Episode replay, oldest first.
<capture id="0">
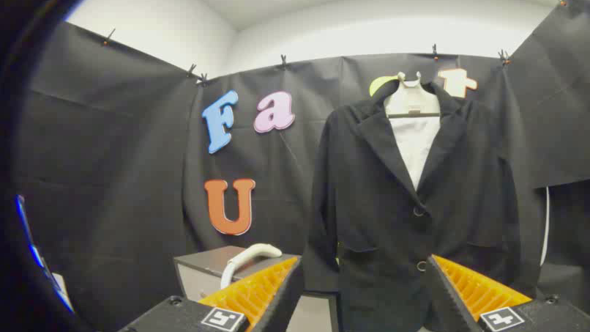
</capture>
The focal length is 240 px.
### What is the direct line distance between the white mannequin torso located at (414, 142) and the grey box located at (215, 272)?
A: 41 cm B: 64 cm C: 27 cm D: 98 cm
B

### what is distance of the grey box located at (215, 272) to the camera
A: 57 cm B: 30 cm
A

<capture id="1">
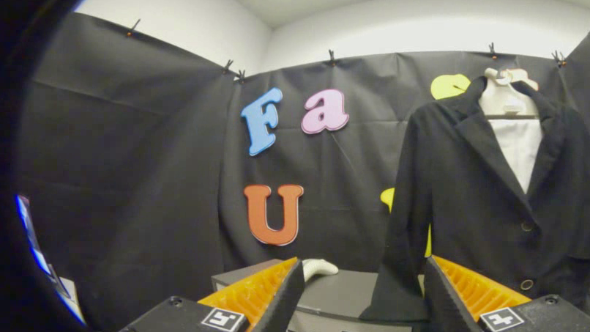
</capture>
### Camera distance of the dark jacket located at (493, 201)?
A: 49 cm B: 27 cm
B

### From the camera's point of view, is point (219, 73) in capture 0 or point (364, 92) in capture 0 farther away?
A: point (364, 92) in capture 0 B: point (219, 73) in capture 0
B

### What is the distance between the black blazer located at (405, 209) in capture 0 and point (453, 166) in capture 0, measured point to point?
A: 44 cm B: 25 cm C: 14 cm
C

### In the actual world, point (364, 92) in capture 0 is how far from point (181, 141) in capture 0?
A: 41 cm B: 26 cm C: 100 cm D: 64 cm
C

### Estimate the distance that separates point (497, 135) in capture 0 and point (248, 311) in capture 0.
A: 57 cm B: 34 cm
A

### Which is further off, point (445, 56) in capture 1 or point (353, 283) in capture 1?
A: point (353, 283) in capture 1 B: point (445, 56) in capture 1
B

